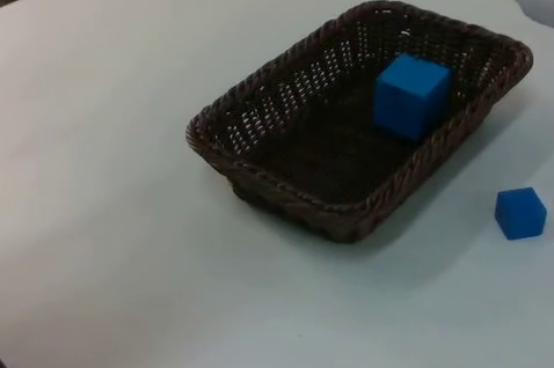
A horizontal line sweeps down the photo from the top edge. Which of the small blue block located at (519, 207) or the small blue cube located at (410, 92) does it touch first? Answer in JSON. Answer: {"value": "the small blue cube"}
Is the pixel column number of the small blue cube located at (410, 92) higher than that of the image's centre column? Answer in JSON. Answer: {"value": "yes"}
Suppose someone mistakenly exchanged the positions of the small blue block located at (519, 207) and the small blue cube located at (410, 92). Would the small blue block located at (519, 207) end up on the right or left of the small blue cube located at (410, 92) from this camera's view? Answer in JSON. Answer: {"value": "left"}
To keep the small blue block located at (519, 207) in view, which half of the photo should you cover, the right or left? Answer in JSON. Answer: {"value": "left"}
